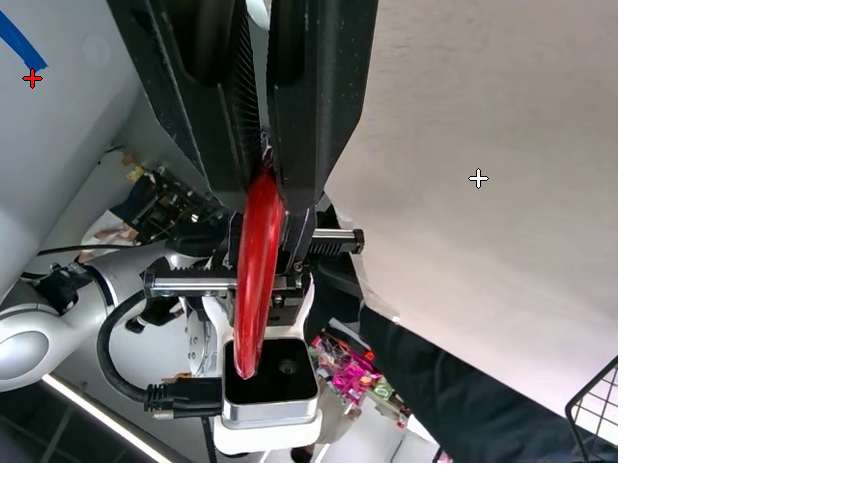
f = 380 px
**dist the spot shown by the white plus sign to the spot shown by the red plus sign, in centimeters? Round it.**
28 cm

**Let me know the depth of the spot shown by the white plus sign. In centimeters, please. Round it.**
24 cm

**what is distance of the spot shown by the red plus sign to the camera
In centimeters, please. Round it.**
23 cm

